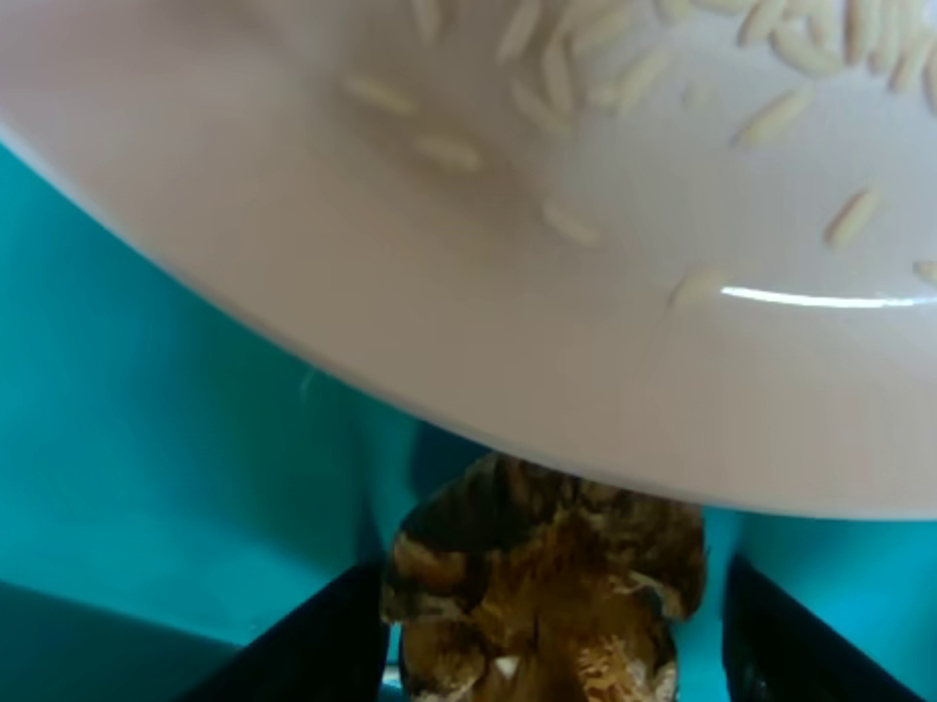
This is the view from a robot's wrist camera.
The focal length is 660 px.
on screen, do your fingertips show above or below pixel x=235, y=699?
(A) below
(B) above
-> (B) above
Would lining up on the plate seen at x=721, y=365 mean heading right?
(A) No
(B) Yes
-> (B) Yes
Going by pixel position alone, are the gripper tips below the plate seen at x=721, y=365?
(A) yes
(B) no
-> (A) yes
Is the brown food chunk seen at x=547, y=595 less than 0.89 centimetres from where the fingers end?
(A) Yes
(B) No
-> (B) No
